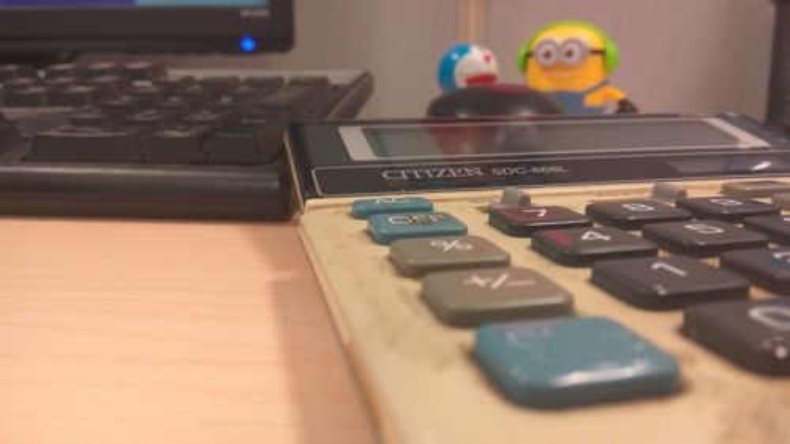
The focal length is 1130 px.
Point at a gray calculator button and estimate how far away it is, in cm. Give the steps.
Location: (493, 296)
Edge pixels: (422, 294), (572, 297)
Span in the image = √((572 − 422)² + (297 − 294)²) = 150 px
Physical span ≈ 1.4 cm
Depth = focal length × physical span ÷ span in the image = 1130 × 1.4 ÷ 150 = 10.5 cm
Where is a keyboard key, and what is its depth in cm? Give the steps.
Location: (572, 362)
Edge pixels: (474, 354), (678, 372)
Span in the image = √((678 − 474)² + (372 − 354)²) = 205 px
Physical span ≈ 1.7 cm
Depth = focal length × physical span ÷ span in the image = 1130 × 1.7 ÷ 205 = 9.4 cm
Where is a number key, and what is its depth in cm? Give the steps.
Location: (667, 282)
Edge pixels: (593, 277), (748, 286)
Span in the image = √((748 − 593)² + (286 − 277)²) = 155 px
Physical span ≈ 1.5 cm
Depth = focal length × physical span ÷ span in the image = 1130 × 1.5 ÷ 155 = 10.9 cm
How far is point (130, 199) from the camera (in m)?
0.160
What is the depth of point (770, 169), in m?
0.162
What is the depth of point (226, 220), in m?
0.163
